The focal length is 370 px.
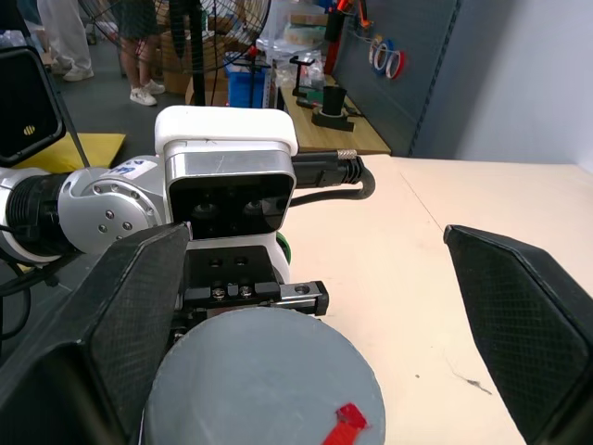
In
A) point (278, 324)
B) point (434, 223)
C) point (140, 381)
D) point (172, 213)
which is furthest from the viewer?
point (434, 223)

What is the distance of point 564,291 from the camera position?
0.063m

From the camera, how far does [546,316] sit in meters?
0.063

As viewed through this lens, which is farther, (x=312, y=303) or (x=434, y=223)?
(x=434, y=223)

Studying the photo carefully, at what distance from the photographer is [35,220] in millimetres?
233

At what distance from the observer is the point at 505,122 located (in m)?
0.900

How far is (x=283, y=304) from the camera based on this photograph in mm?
146

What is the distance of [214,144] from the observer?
0.419 feet

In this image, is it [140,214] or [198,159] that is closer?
[198,159]

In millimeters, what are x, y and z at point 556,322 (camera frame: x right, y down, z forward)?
(45, 17, 60)

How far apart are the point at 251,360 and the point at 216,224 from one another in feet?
0.232

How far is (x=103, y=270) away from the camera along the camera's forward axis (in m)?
0.066

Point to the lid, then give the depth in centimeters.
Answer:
(263, 380), 8.2 centimeters

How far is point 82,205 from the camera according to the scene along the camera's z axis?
0.218 meters

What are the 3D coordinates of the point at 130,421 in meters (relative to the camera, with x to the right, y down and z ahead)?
(-0.029, 0.036, 0.064)

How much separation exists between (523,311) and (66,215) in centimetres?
24.2

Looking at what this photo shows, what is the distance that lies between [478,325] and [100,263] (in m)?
0.082

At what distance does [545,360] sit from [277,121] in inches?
4.30
